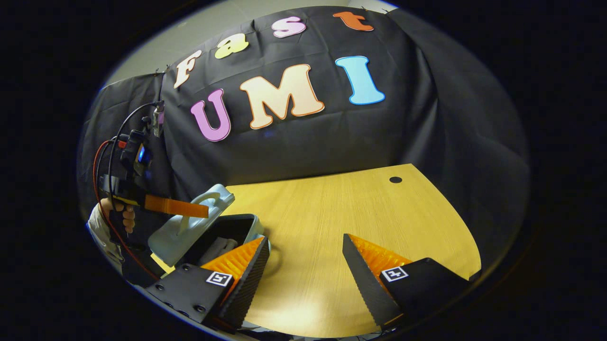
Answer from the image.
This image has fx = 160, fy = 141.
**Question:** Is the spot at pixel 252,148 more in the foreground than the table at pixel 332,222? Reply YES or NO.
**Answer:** NO.

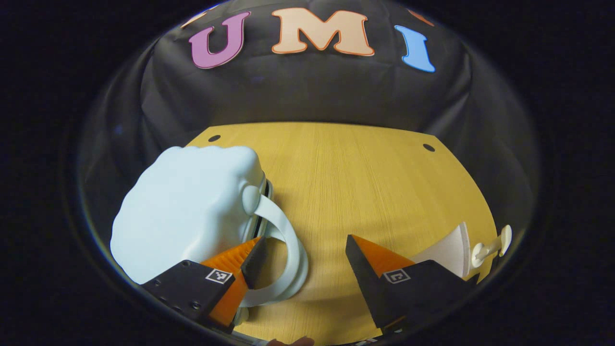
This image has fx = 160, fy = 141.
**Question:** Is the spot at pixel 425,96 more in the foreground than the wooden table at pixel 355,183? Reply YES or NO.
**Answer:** NO.

